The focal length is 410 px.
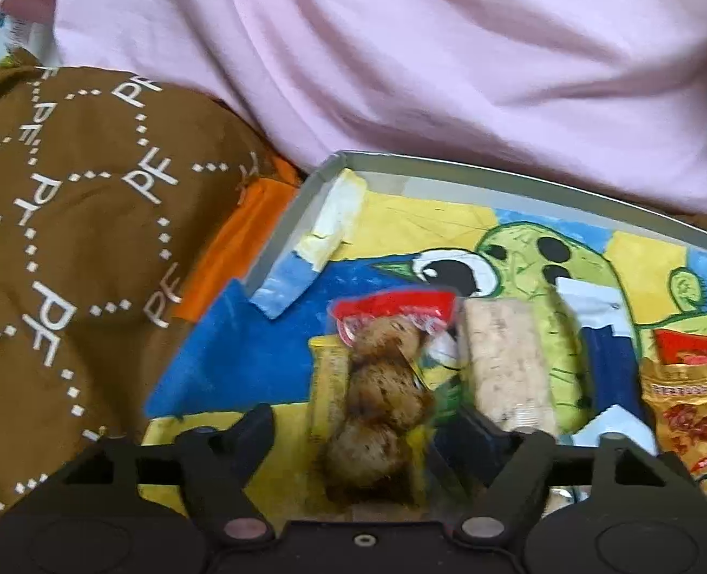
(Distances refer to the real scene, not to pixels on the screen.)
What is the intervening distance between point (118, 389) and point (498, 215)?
25.2cm

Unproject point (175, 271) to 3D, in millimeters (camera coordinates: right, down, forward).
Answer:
(-97, -10, 208)

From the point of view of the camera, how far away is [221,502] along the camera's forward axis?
6.5 cm

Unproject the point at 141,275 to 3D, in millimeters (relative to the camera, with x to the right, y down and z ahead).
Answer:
(-109, -7, 188)

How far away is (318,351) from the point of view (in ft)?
0.642

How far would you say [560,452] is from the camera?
0.083 metres

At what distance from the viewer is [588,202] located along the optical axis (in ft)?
0.807

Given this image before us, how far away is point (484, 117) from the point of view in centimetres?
27.2

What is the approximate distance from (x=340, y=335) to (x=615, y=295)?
0.535 feet

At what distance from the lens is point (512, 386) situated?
149 mm

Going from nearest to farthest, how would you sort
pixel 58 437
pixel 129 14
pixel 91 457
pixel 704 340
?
pixel 91 457, pixel 58 437, pixel 704 340, pixel 129 14

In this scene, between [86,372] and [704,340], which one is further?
[704,340]

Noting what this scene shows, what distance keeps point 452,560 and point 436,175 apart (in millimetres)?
255

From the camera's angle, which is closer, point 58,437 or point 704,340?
point 58,437

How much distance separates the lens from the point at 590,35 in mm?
236

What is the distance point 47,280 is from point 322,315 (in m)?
0.144

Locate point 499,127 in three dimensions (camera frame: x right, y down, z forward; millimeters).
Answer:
(107, -120, 272)

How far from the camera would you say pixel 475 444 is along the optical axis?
4.38 inches

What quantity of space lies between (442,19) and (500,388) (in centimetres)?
27.7

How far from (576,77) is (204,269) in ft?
1.013

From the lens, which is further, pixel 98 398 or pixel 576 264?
pixel 576 264

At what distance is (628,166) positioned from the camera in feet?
0.877

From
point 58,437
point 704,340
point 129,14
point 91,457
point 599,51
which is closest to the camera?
point 91,457
